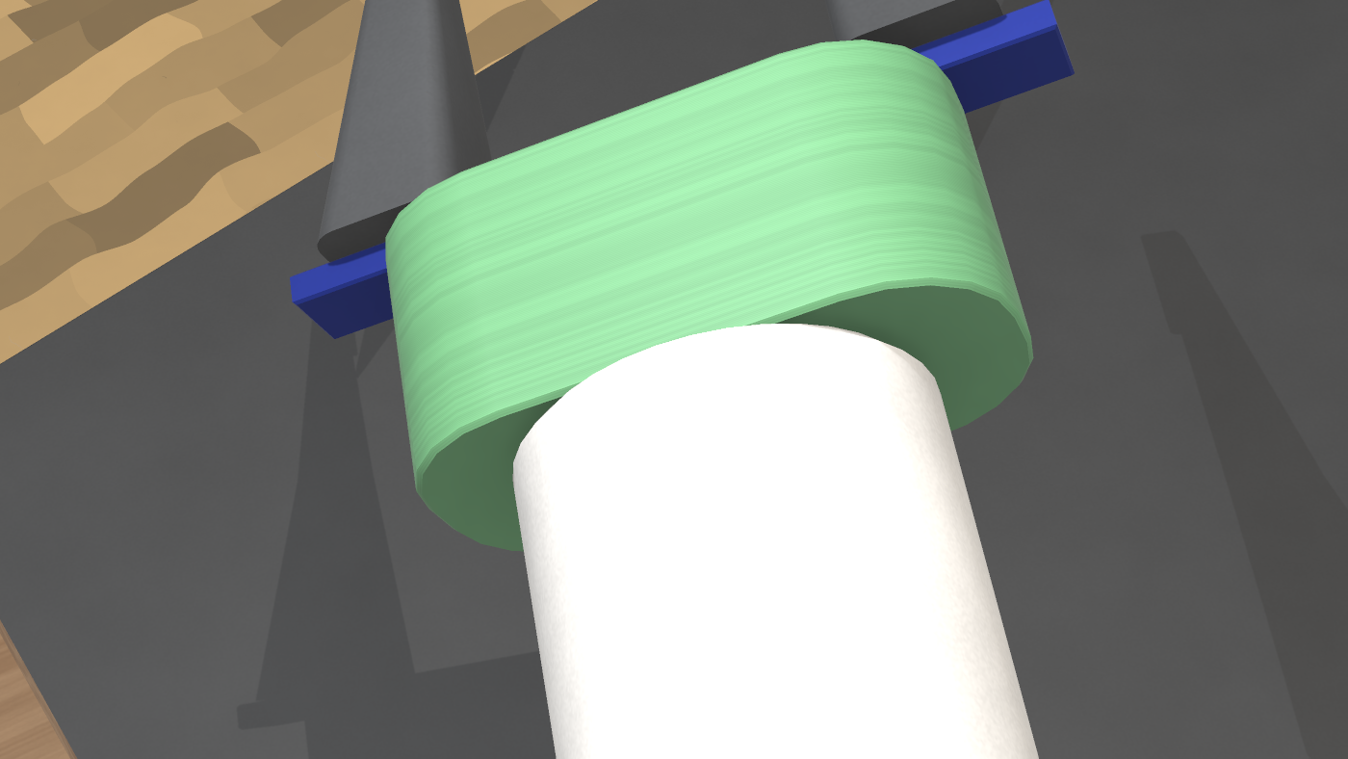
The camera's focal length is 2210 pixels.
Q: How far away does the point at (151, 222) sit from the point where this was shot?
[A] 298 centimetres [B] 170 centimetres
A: B
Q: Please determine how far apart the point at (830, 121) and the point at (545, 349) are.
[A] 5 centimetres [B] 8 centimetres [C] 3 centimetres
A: A
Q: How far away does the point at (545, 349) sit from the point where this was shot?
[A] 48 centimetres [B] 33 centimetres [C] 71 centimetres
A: B
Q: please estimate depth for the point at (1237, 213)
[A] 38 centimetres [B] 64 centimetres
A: B
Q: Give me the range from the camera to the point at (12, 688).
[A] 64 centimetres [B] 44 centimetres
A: B
